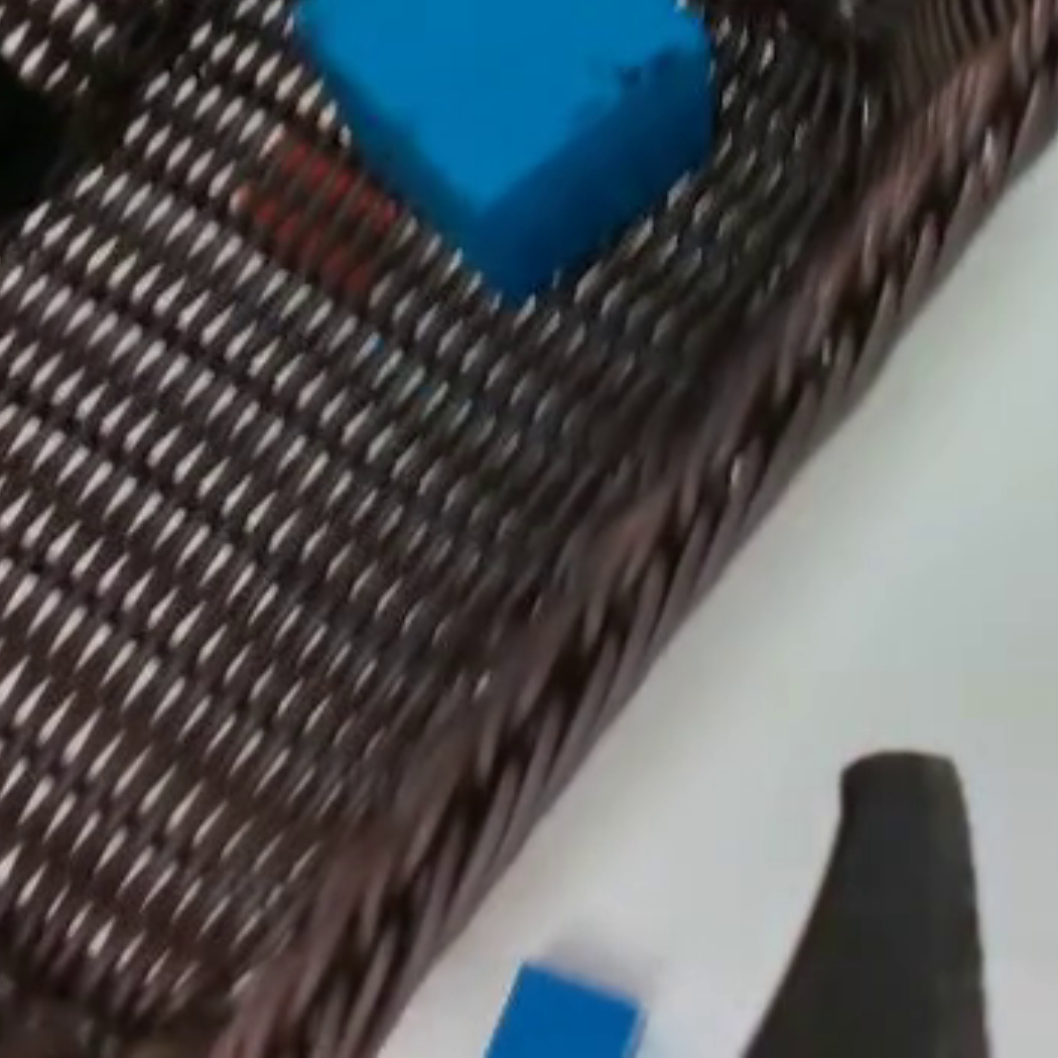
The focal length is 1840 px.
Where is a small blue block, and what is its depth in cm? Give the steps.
Location: (554, 1014)
Opposite edges: (506, 1011), (639, 1011)
Span in pixels = 639 - 506 = 133 px
Physical span ≈ 2.9 cm
Depth = focal length · physical span / span in pixels = 1840 · 2.9 / 133 = 40.1 cm
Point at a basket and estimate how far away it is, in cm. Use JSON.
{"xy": [243, 557], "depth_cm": 45.4}
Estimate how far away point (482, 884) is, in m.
0.278
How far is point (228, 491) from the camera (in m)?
0.462
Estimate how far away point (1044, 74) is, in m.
0.332
